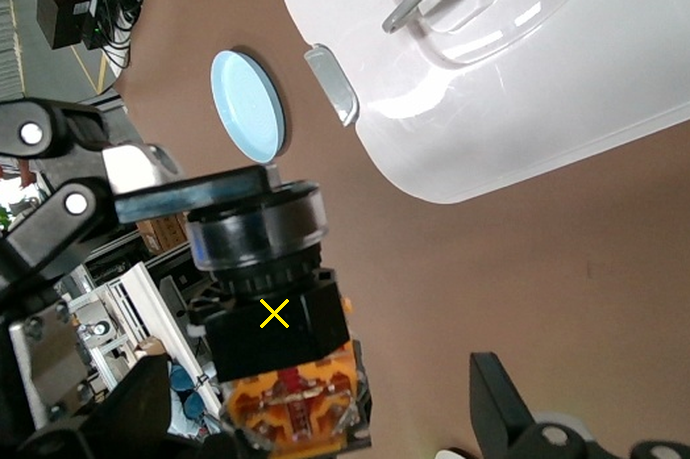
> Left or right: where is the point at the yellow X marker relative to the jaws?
left
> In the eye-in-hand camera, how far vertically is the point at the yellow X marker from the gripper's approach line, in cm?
up by 2 centimeters
